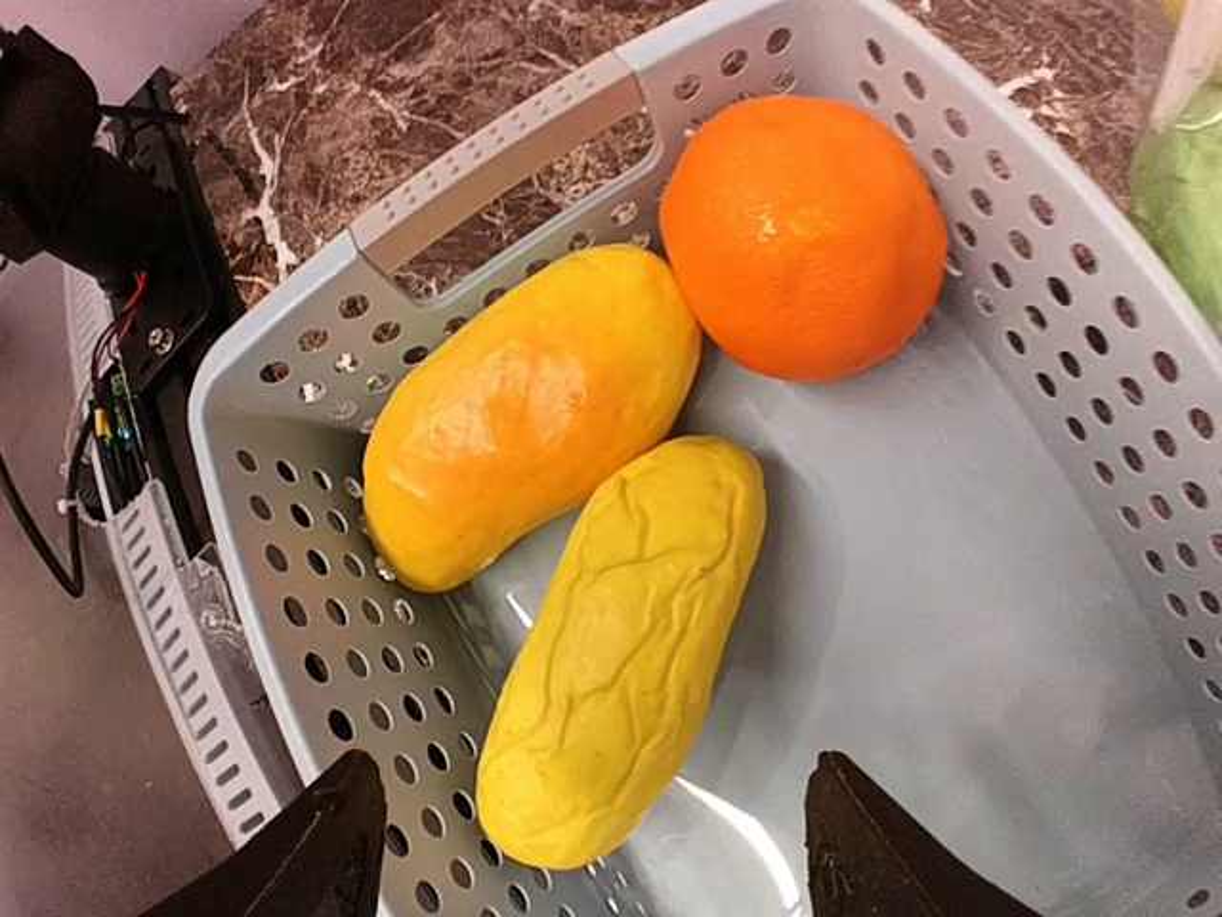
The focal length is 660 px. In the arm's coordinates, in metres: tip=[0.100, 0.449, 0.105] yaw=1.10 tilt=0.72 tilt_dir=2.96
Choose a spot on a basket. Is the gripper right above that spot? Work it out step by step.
Basket: pixel (497, 161)
Where the gripper would land: (648, 740)
Offset right in the image ≈ -0.027 m
Offset up in the image ≈ 0.130 m
Image right, in the arm's axes = (cos(yaw), sin(yaw)) = (cos(1.10), sin(1.10)) = (0.454, 0.891)
Image up, in the arm's axes = (-sin(yaw), cos(yaw)) = (-0.891, 0.454)
Move = offset right × image right + offset up × image up = -0.027 × (0.454, 0.891) + 0.130 × (-0.891, 0.454) = (-0.128, 0.035) m
Goal = tip + move = (0.100, 0.449) + (-0.128, 0.035) = (-0.028, 0.484) m
Length of the move = √((-0.128)² + 0.035²) = 0.133 m
Lined up (within 0.02 m)? 0.133 ≥ 0.02, so no
